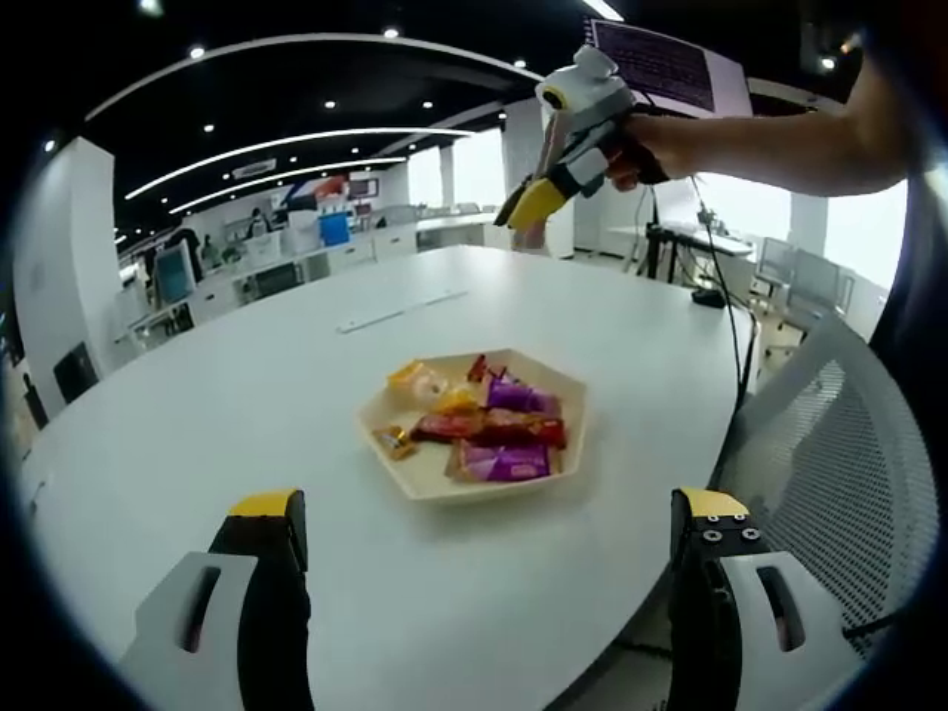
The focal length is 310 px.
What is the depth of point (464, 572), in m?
0.170
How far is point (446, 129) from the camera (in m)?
4.800
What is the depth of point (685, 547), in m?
0.067
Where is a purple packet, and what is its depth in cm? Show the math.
Position in the image: (508, 465)
Opposite edges: (452, 460), (550, 466)
Size in the image = √((550 − 452)² + (466 − 460)²) = 98 px
True size ≈ 7.7 cm
Depth = focal length × true size ÷ size in the image = 310 × 7.7 ÷ 98 = 24.4 cm
